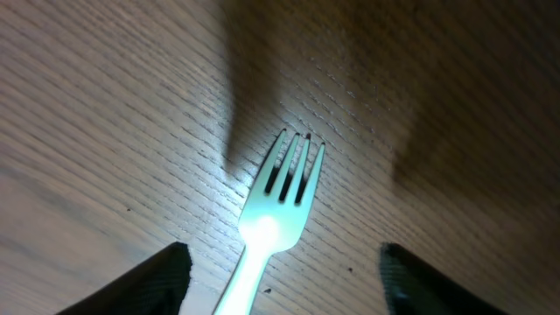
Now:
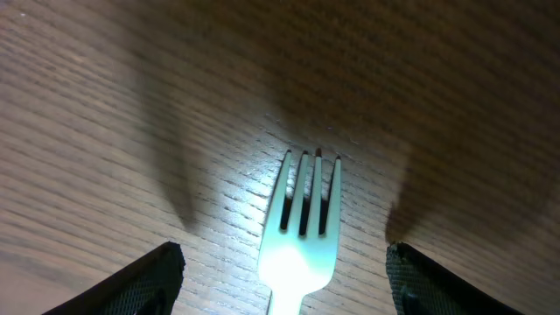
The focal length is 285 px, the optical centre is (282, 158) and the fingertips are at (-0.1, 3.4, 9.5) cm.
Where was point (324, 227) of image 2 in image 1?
[300, 197]
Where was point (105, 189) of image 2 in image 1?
[121, 131]
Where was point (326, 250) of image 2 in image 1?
[297, 219]
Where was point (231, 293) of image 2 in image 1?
[209, 244]
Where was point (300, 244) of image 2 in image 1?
[277, 209]
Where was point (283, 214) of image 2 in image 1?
[269, 180]
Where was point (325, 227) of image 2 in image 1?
[301, 198]
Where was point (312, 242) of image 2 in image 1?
[288, 207]
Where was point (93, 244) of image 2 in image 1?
[97, 178]
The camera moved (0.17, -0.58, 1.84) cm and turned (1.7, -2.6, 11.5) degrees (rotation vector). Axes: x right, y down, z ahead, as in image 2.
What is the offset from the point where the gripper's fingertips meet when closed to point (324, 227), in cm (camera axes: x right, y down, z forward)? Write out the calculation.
In image 1: (300, 197)
Lens distortion: small
Without the rotation = (300, 197) rotated by (-1.7, 2.6, -11.5) degrees = (321, 200)
Parallax in y = 200 - 227 = -27 px
Pixels from centre = 200 - 158 = 42 px
Depth = (focal length · move down - pixels from centre · move ahead) / parallax = (285 · (-0.58) - 42 · 1.84) / (-27) = (-165.3 - 77.28) / (-27) = -242.58 / (-27) = 9.0 cm
Right of the camera = (x - centre x) · depth / focal length = (324 - 282) · 9.0 / 285 = 1.3 cm
Down from the camera = (y - centre y) · depth / focal length = (227 - 158) · 9.0 / 285 = 2.2 cm
Offset = (right, down, depth) - fingertips = (1.3, 2.2, 9.0) - (-0.1, 3.4, 9.5) = (1.4, -1.2, -0.5) cm
Would the fingertips close on that exact spot? maybe
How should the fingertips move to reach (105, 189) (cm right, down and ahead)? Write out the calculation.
In image 1: (121, 131)
Lens distortion: small
Without the rotation = (121, 131) rotated by (-1.7, 2.6, -11.5) degrees = (136, 171)
Parallax in x = 136 - 105 = 31 px
Pixels from centre = 136 - 282 = -146 px
Depth = (focal length · move right - pixels from centre · move ahead) / parallax = (285 · 0.17 - (-146) · 1.84) / 31 = (48.45 - (-268.64)) / 31 = 317.09 / 31 = 10.2 cm
Right of the camera = (x - centre x) · depth / focal length = (105 - 282) · 10.2 / 285 = -6.3 cm
Down from the camera = (y - centre y) · depth / focal length = (189 - 158) · 10.2 / 285 = 1.1 cm
Offset = (right, down, depth) - fingertips = (-6.3, 1.1, 10.2) - (-0.1, 3.4, 9.5) = (-6.2, -2.3, 0.7) cm
Would the fingertips close on that exact spot? no
